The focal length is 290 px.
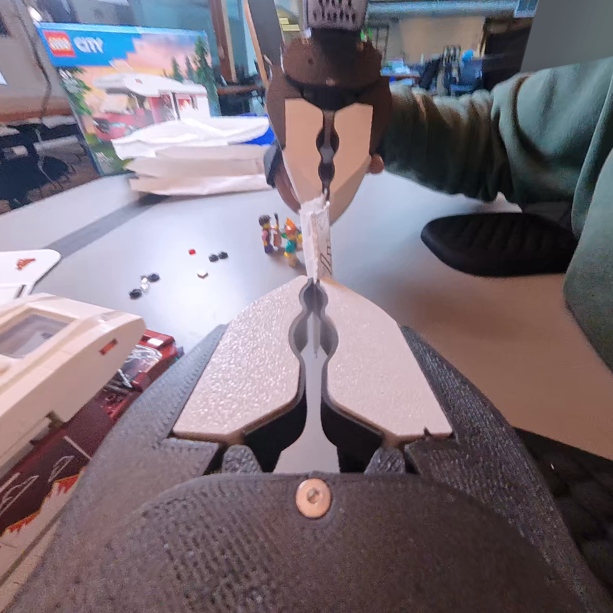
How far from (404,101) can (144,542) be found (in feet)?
1.261

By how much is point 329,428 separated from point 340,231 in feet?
1.131

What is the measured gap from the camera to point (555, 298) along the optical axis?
0.270m

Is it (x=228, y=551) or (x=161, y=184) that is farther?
(x=161, y=184)

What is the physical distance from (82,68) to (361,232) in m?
0.551

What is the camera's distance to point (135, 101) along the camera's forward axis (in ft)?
1.774

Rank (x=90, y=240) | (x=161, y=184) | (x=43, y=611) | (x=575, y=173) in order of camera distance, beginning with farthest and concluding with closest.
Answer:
1. (x=161, y=184)
2. (x=90, y=240)
3. (x=575, y=173)
4. (x=43, y=611)

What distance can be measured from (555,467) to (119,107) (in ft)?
2.479

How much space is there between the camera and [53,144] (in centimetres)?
207.4

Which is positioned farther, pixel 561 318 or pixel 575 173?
pixel 575 173

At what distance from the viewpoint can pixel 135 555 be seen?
0.045 metres

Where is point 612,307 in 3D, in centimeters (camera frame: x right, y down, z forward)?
(23.3, 0.1, 21.2)

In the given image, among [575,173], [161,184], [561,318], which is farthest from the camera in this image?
[161,184]

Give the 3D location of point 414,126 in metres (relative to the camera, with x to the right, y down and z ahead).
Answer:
(0.121, -0.200, 0.312)

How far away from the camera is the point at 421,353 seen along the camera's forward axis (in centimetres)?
8.4

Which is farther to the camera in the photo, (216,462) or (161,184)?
(161,184)

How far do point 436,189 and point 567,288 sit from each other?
7.75 inches

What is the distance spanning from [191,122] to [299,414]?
0.531 m

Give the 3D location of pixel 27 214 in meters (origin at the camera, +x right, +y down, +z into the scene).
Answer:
(-0.410, -0.137, 0.440)

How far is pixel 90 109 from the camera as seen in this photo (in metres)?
0.523

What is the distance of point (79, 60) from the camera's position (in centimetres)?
48.5

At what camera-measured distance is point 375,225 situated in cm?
40.4

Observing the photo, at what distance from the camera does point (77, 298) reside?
0.284 m
